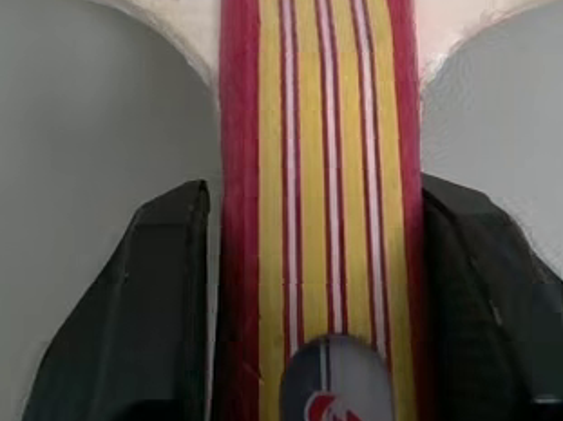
distance camera pixel (259, 158)
(Unit: metres) Reply in plain English.
The depth is 0.083 m.
Next, the distance between pixel (259, 158) and pixel (343, 154). (Unit: metres) Reply in plain English.
My estimate is 0.010 m.
What's the z-distance of pixel (420, 288) from the camera, in metres? Reply in plain English.
0.079 m, roughly.
Give me the range from the camera to pixel (192, 205). (Unit: metres) Reply in plain English.
The camera is 0.081 m from pixel (192, 205).
How far from the camera would you say pixel (223, 244) is, in metres? Reply in plain English.
The camera is 0.081 m from pixel (223, 244).
I need the actual distance from pixel (174, 37) to pixel (368, 129), not the on-screen one. (Unit: metres) Reply in plain English.
Best guess: 0.029 m.
